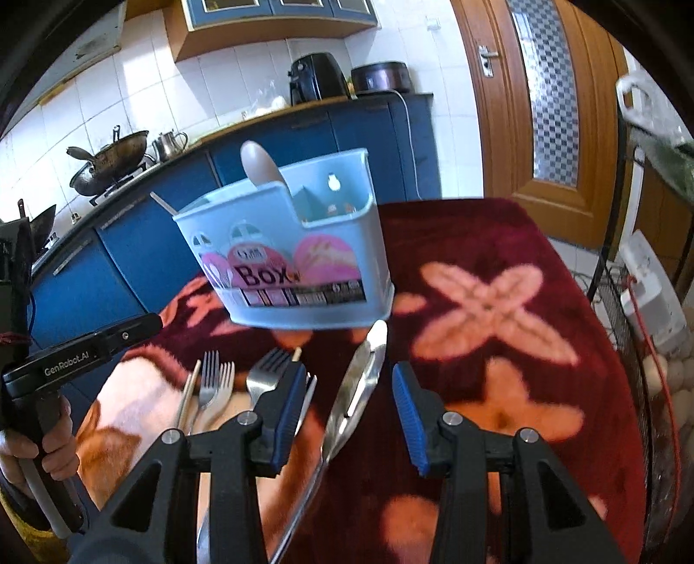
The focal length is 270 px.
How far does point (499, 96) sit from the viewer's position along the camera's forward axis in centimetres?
84.8

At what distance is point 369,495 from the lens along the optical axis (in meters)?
0.121

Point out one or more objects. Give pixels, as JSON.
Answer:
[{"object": "wire rack", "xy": [632, 362]}]

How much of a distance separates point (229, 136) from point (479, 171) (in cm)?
129.1

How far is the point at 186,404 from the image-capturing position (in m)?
0.200

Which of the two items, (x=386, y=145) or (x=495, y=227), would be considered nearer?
(x=495, y=227)

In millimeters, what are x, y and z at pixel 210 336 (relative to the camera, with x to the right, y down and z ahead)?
(-157, 41, 274)

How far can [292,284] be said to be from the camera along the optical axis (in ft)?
0.730

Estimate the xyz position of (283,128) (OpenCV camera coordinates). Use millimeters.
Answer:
(-207, -556, 709)

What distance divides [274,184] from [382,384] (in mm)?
157

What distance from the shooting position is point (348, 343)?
22.6cm

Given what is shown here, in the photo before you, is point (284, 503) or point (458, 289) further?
point (458, 289)

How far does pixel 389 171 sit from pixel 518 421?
1.210 m

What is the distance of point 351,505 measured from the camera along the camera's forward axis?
4.67 inches

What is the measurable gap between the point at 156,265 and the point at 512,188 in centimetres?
160.2

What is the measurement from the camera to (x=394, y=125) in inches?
40.67

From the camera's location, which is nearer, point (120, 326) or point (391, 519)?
point (391, 519)

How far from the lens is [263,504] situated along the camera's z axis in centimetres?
12.5
